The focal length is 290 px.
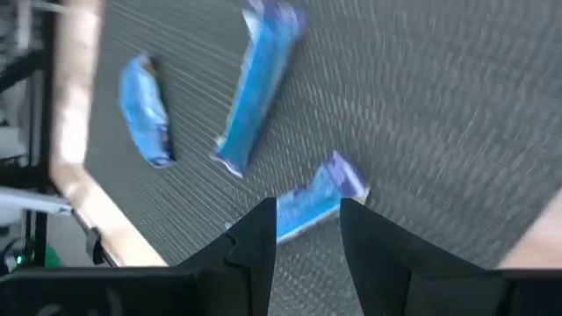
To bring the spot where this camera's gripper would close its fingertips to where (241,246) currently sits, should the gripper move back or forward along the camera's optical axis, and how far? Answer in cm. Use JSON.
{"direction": "back", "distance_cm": 4.2}

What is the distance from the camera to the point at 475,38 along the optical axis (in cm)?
14.9

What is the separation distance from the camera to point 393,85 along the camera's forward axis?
6.87 inches

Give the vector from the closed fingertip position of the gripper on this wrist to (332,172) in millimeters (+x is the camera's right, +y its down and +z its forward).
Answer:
(22, -10, 76)

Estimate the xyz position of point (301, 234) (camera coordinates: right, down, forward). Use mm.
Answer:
(16, 59, 224)

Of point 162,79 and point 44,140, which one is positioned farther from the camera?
point 44,140

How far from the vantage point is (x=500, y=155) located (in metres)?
0.148

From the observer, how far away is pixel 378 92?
180mm

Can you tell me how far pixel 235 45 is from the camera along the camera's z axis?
0.802 ft

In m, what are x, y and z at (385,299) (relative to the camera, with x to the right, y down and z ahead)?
(0.026, 0.035, 0.070)

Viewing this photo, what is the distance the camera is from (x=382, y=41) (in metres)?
0.176

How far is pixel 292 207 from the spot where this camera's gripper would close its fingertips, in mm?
93

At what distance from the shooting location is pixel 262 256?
7.2cm

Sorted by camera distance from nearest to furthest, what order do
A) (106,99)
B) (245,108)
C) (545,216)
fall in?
1. (545,216)
2. (245,108)
3. (106,99)

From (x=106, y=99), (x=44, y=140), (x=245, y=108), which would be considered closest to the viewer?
(x=245, y=108)

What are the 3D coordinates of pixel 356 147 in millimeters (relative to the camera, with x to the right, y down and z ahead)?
(51, -8, 191)

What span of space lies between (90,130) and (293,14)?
1.229ft

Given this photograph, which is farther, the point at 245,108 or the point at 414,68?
the point at 245,108

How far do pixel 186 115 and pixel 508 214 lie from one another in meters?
0.269

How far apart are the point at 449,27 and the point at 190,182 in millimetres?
253

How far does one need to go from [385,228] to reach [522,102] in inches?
4.74

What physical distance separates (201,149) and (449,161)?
0.212m

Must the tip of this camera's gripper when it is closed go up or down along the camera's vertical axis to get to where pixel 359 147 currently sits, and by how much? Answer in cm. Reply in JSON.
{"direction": "up", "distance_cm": 2.6}

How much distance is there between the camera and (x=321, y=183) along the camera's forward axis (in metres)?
0.189

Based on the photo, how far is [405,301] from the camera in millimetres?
62

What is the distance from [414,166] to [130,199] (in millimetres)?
348
